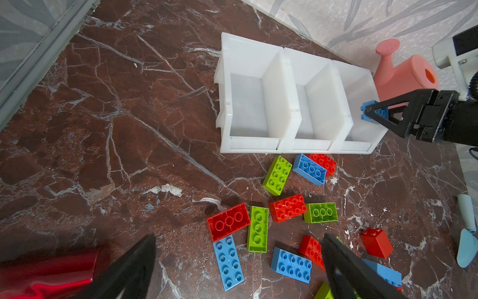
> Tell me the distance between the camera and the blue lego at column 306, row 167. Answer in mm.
336 millimetres
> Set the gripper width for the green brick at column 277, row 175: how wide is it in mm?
35 millimetres
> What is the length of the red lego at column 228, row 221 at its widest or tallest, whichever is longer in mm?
64 millimetres
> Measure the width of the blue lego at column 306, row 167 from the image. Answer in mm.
40 millimetres
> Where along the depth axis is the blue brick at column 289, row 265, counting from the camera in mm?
273 millimetres
